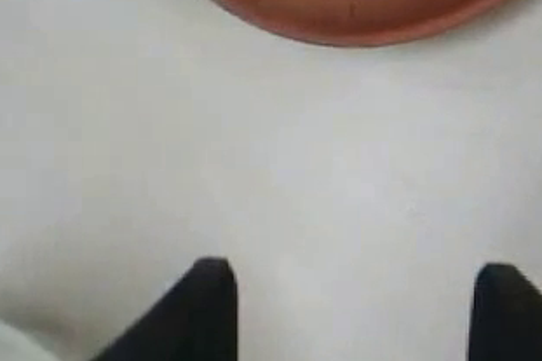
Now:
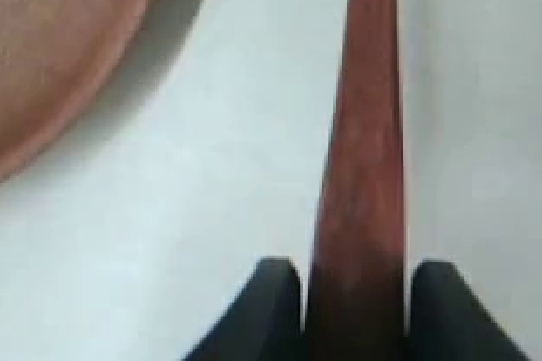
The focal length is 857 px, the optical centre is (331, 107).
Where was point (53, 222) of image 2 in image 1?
[504, 50]
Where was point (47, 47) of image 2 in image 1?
out of view
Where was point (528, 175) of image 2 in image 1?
out of view
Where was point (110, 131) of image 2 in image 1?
out of view
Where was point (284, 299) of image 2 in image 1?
on the gripper
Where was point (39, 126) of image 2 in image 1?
out of view
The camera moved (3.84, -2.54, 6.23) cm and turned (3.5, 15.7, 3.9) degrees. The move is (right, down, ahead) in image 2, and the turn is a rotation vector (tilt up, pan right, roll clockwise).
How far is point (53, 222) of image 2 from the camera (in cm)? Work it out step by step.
In image 1: (504, 50)
Lens distortion: small
With the camera's turn undone = (504, 50) rotated by (-3.5, -15.7, -3.9) degrees = (264, 100)
Shift in x = 264 − 53 = 211 px
Pixels from centre = 264 − 331 = -67 px
Depth = (focal length × move right − pixels from centre × move ahead) ÷ shift = (857 × 3.84 − (-67) × 6.23) ÷ 211 = (3290.88 − (-417.41)) ÷ 211 = 3708.29 ÷ 211 = 17.6 cm
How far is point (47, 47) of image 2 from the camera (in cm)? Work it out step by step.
In image 1: out of view, so can't triangulate
Depth by eye ≈ 16.1 cm
